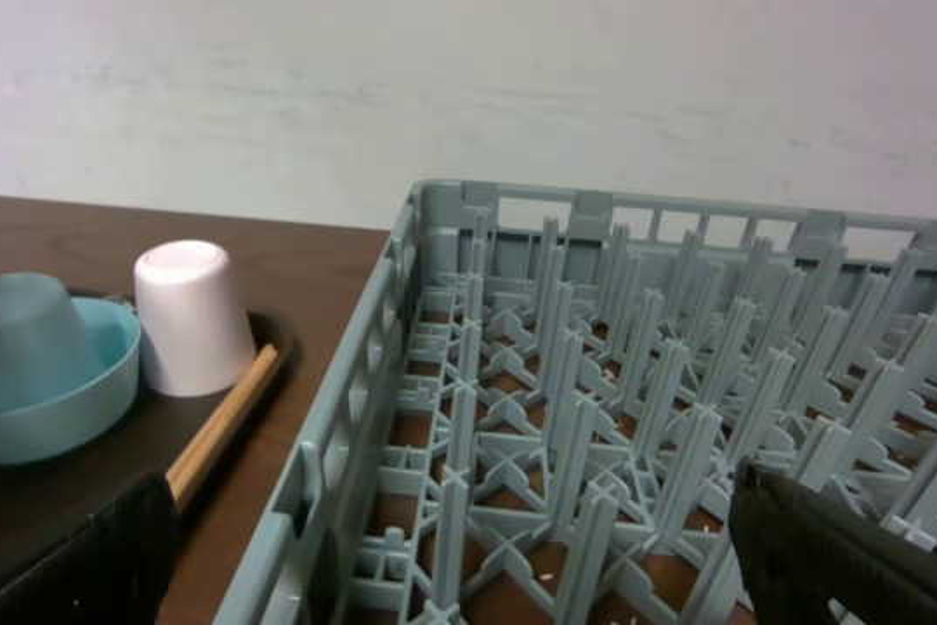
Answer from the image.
Measured against the cup, does the light-blue bowl at pixel (23, 434) sit left or right in the frame?

Left

To reach the cup, which vertical direction in the picture must the light-blue bowl at pixel (23, 434) travel?

Up

Advancing 51 cm: do the gripper fingertips pass the cup?

Yes

Determine whether a 37 cm forward translation of the gripper leaves the fingertips short of the point level with the light-blue bowl at pixel (23, 434).

No

